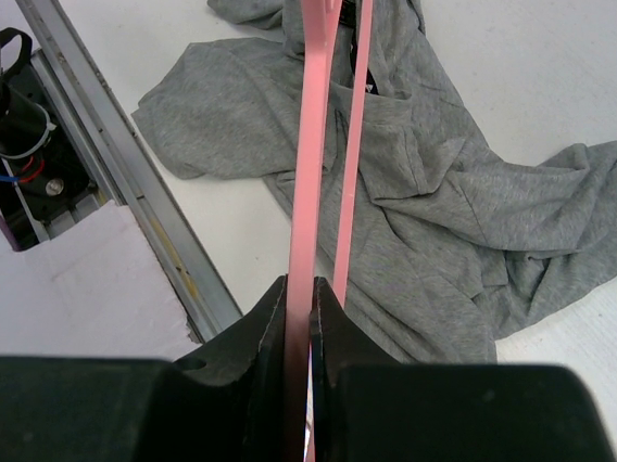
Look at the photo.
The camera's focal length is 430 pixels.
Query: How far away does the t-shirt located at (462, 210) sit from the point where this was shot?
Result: 12.1 inches.
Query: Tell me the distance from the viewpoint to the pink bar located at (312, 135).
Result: 4.8 inches.
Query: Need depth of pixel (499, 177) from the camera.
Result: 12.3 inches.
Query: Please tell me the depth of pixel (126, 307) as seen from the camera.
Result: 15.3 inches.
